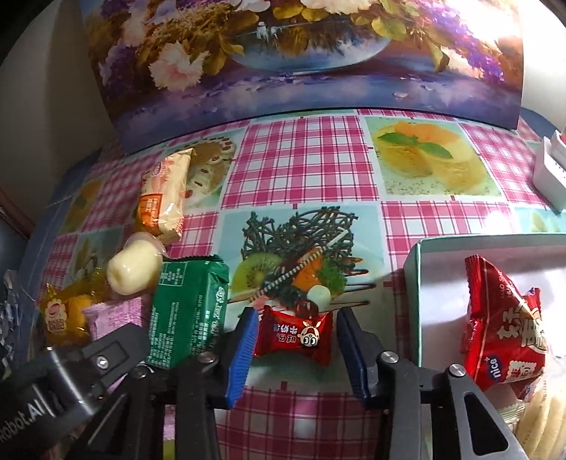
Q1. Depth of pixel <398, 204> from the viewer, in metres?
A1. 0.151 m, roughly.

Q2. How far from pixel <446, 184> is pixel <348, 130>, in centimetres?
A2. About 10.5 cm apart.

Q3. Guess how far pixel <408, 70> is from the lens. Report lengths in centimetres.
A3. It's roughly 18.0 cm from the lens.

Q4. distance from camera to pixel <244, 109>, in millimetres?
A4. 250 mm or so.

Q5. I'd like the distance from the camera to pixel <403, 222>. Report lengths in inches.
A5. About 5.6 in.

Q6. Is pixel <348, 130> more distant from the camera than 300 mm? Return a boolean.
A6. false

